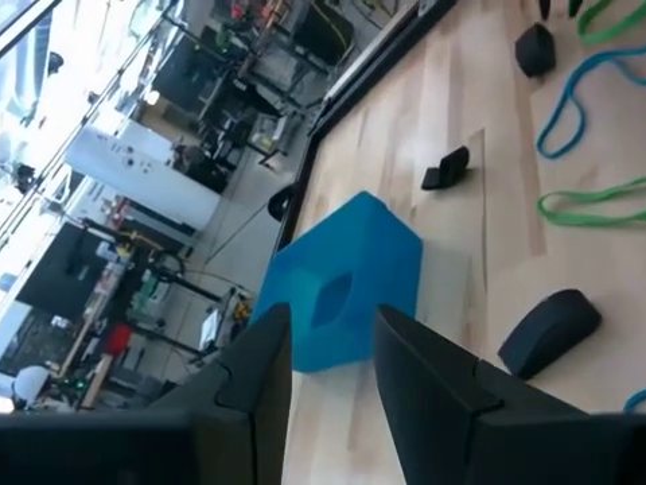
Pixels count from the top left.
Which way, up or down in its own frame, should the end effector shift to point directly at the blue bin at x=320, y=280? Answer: Down.
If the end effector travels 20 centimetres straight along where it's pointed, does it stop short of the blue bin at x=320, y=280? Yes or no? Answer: Yes.
